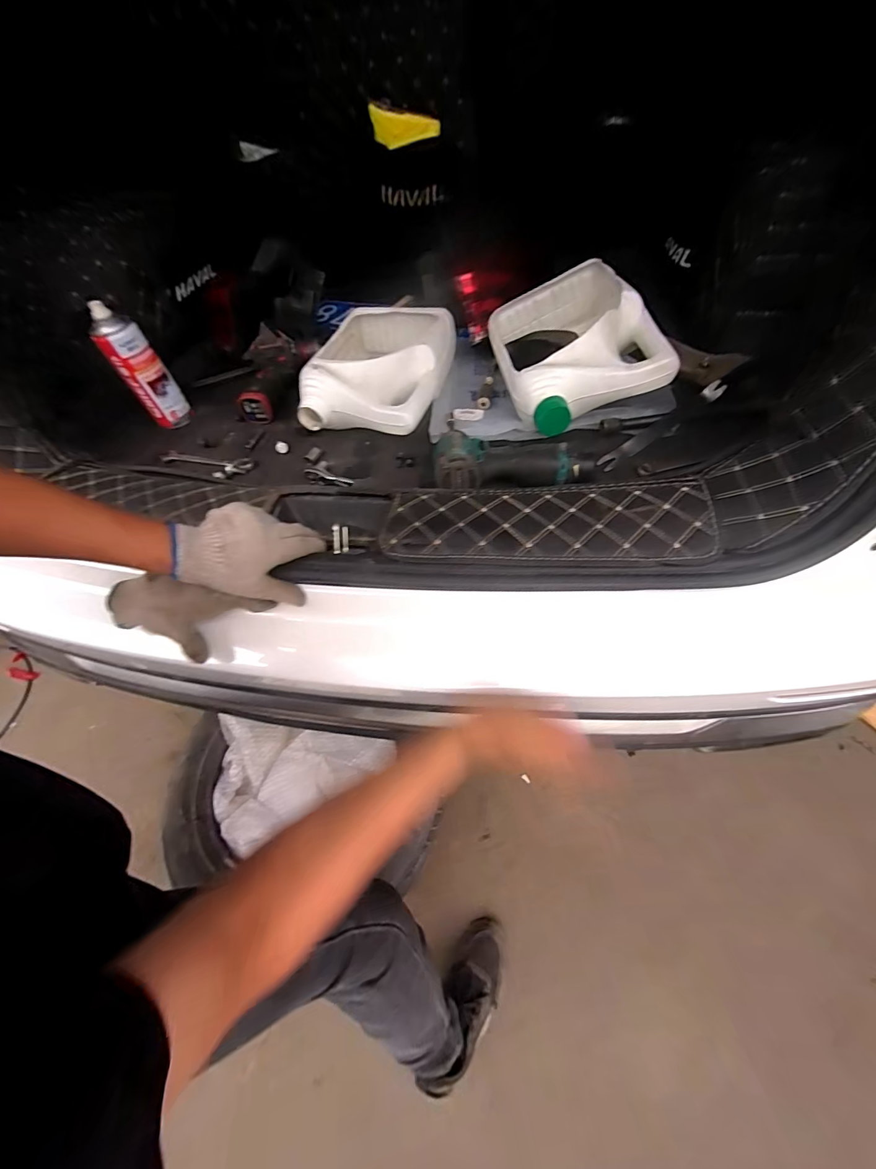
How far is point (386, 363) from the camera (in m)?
0.621
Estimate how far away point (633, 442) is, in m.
0.564
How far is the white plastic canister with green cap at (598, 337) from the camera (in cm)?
60.9
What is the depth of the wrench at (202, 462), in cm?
62.7
